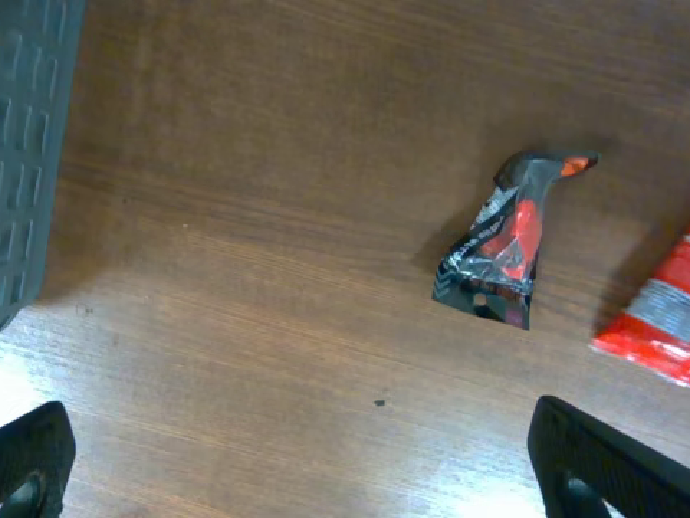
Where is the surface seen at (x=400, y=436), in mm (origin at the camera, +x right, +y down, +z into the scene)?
(43, 142, 376)

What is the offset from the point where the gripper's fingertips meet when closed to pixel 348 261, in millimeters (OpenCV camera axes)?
(11, -32, 268)

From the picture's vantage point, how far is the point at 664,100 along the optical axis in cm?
36.3

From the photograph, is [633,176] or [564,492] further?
[633,176]

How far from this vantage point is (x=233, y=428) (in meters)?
0.37

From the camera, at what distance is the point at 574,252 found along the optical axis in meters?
0.37

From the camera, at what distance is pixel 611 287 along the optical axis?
37.2 centimetres

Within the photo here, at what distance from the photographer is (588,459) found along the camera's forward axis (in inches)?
3.25

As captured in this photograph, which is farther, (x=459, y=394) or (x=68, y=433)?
(x=459, y=394)

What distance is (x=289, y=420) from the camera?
1.218 ft

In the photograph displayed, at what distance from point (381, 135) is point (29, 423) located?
1.036 ft

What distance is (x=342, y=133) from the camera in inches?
13.95

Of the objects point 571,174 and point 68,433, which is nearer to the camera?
point 68,433

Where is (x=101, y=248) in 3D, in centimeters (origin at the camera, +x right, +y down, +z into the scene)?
(-19.3, -0.9, 35.3)

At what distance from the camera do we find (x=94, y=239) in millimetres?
352

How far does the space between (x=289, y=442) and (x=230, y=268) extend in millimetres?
148

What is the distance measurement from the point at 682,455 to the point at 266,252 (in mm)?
362

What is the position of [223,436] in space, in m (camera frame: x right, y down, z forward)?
(-0.099, 0.144, 0.370)

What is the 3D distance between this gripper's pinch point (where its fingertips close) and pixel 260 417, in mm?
297

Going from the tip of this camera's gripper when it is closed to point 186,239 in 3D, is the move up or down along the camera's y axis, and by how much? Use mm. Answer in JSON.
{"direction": "up", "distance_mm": 49}

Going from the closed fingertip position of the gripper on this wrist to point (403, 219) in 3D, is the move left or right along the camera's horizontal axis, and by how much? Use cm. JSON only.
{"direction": "right", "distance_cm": 5.3}

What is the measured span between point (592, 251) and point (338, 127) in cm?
21.5

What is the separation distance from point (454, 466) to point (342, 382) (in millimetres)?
113

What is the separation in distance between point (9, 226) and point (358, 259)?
0.24 m

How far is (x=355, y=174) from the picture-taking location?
35.7 cm
